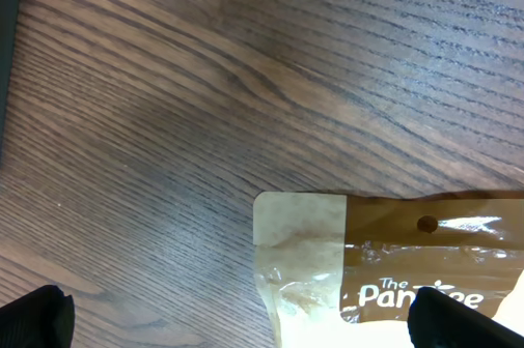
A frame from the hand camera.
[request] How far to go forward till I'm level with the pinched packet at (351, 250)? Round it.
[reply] Still 2 in.
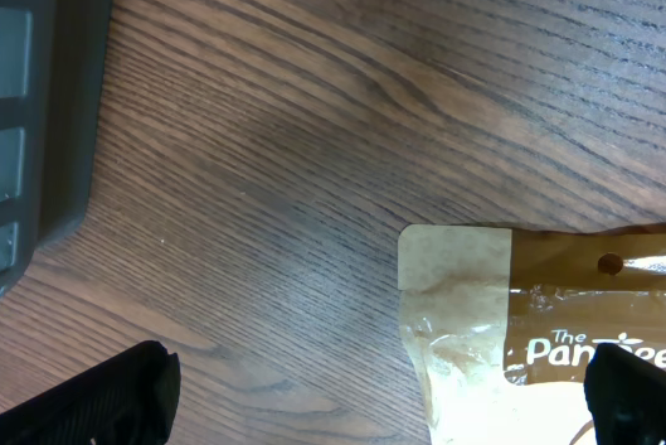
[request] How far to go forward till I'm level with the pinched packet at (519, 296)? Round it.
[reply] Still 2 in.
